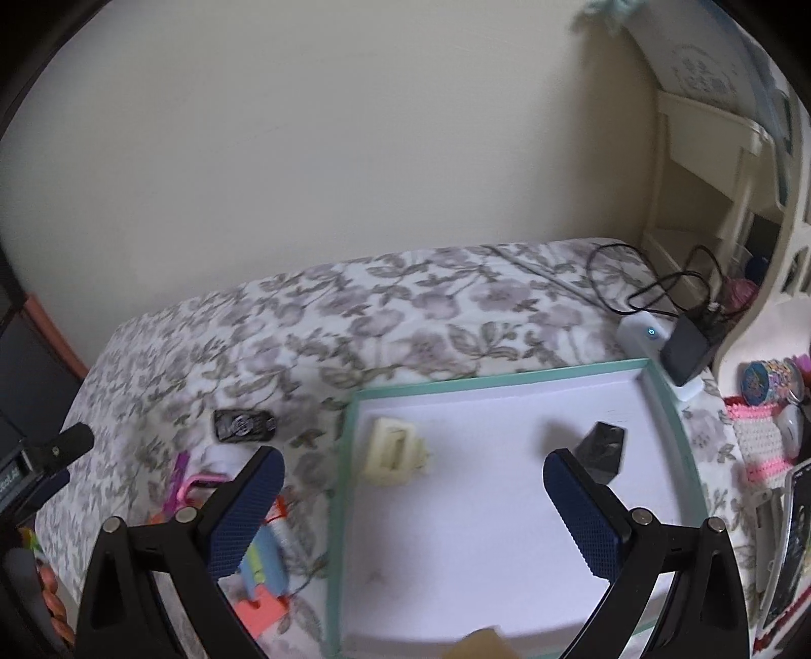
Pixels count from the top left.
Input: If the cream block @ column 392, row 448 and the white charger traded places, would the cream block @ column 392, row 448 then be on the right or left of the white charger in the photo?
Output: right
Input: Suppose I rotate this shot 90° counterclockwise to make it portrait. Will the white charger sit higher or lower in the frame than the cream block @ column 392, row 448?
Output: higher
